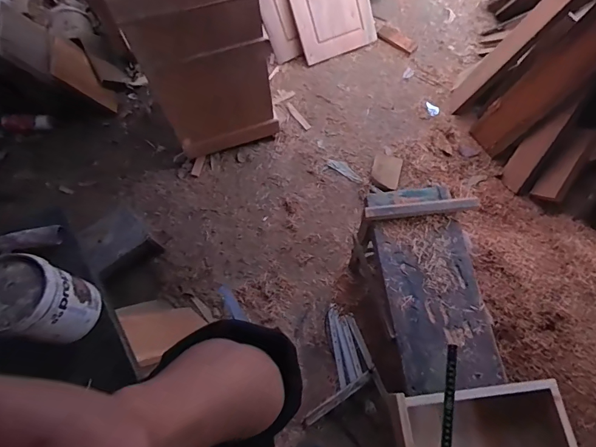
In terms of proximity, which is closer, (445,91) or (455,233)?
(455,233)

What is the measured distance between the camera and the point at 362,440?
4.551 feet

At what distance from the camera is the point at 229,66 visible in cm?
148.5

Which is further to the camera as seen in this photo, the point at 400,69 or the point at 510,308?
the point at 400,69

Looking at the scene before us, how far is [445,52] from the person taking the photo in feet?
6.946

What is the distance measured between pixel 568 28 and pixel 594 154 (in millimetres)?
492

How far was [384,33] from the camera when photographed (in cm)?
216.0

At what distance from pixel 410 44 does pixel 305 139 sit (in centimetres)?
83.5

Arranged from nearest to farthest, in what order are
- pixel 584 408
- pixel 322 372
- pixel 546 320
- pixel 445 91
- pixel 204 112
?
1. pixel 584 408
2. pixel 546 320
3. pixel 322 372
4. pixel 204 112
5. pixel 445 91

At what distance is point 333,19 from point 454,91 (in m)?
0.744

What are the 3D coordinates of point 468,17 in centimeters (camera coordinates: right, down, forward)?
(101.6, -122.8, 227.1)

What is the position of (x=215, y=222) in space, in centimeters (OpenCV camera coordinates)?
(-36.9, -0.4, 180.4)

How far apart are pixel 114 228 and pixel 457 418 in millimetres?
1390

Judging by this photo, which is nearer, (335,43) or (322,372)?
(322,372)

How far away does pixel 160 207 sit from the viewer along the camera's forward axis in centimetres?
185.3

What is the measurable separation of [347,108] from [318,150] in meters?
0.298

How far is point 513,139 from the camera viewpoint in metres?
1.665

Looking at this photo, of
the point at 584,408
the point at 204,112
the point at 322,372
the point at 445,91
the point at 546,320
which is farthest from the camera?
the point at 445,91

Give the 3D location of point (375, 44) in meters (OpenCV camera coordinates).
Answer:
(0.432, -0.998, 2.162)

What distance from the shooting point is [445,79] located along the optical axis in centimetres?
202.6

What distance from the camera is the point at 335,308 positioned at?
1588mm

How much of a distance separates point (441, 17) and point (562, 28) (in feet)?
3.374

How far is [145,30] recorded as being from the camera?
119.4cm
